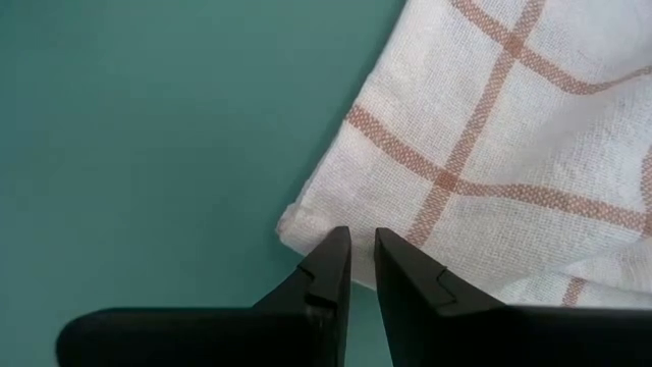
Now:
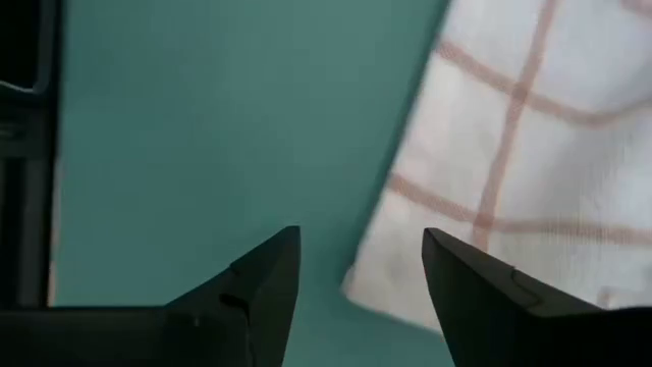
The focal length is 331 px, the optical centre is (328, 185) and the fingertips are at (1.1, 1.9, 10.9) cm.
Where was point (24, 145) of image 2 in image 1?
out of view
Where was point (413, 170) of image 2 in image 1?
[378, 106]
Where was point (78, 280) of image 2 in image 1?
out of view
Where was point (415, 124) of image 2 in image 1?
[389, 53]
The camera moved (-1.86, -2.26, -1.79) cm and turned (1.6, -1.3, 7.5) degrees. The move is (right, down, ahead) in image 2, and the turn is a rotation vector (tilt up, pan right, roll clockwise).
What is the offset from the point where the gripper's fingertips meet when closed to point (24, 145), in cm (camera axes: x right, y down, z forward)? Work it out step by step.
Match in image 1: out of view, so can't triangulate
Depth by eye ~ 12.3 cm
Right of the camera = (x - centre x) * depth / focal length = (24 - 328) * 12.3 / 331 = -11.3 cm
Down from the camera = (y - centre y) * depth / focal length = (145 - 185) * 12.3 / 331 = -1.5 cm
Offset = (right, down, depth) - fingertips = (-11.3, -1.5, 12.3) - (1.1, 1.9, 10.9) = (-12.4, -3.4, 1.4) cm
Between the fingers? no
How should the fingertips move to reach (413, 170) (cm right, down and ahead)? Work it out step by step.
Match in image 1: (378, 106)
Lens distortion: small
With the camera's turn undone = (378, 106) rotated by (-1.6, 1.3, -7.5) degrees = (375, 109)
Disparity in y = 109 - 170 = -61 px
Pixels from centre = 109 - 185 = -76 px
Depth = (focal length * move down - pixels from centre * move ahead) / disparity = (331 * (-2.26) - (-76) * (-1.79)) / (-61) = (-748.06 - 136.04) / (-61) = -884.1 / (-61) = 14.5 cm
Right of the camera = (x - centre x) * depth / focal length = (413 - 328) * 14.5 / 331 = 3.7 cm
Down from the camera = (y - centre y) * depth / focal length = (170 - 185) * 14.5 / 331 = -0.7 cm
Offset = (right, down, depth) - fingertips = (3.7, -0.7, 14.5) - (1.1, 1.9, 10.9) = (2.6, -2.6, 3.6) cm
Between the fingers? no
